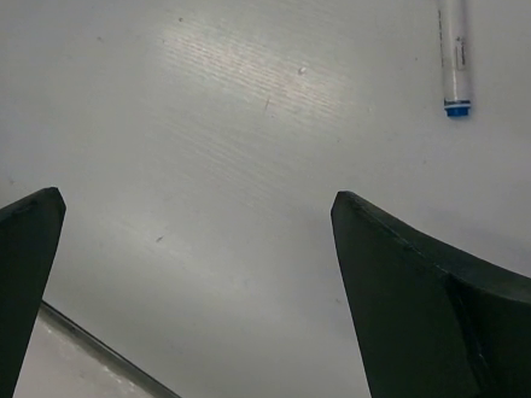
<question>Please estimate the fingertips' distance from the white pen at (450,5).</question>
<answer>24.3 centimeters</answer>
